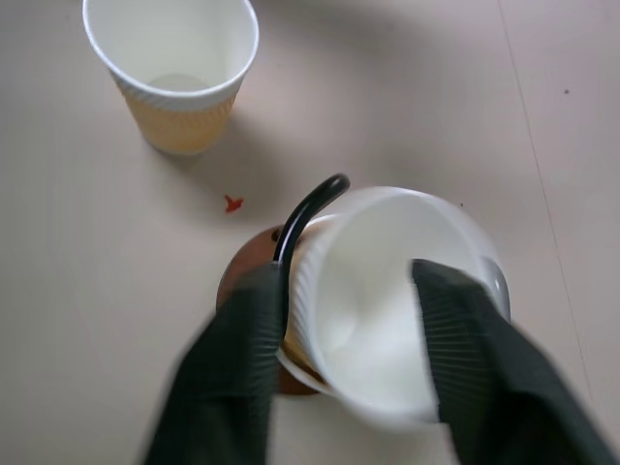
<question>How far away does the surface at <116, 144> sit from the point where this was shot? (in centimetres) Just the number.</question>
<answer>23.7</answer>
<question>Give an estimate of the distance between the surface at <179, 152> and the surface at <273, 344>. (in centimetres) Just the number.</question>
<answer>19.6</answer>
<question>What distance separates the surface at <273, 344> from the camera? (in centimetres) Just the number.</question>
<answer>7.5</answer>
